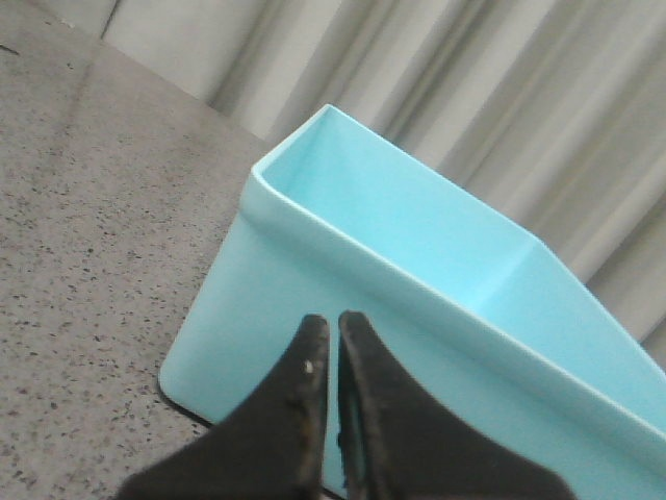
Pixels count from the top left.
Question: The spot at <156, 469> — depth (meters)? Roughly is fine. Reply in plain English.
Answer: The spot at <156, 469> lies at roughly 0.06 m from the camera.

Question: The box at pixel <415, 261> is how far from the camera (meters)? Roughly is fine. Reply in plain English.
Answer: From where the picture was taken, the box at pixel <415, 261> is about 0.48 m away.

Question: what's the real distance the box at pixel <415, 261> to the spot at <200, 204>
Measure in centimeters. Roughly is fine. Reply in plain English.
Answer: The estimated distance from the spot at <200, 204> to the box at pixel <415, 261> is 21 cm.

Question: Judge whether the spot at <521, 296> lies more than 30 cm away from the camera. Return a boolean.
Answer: true

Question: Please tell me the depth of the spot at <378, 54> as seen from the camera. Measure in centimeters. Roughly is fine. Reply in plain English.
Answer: The spot at <378, 54> sits 63 cm from the camera.

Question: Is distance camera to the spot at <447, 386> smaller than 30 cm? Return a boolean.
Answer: true

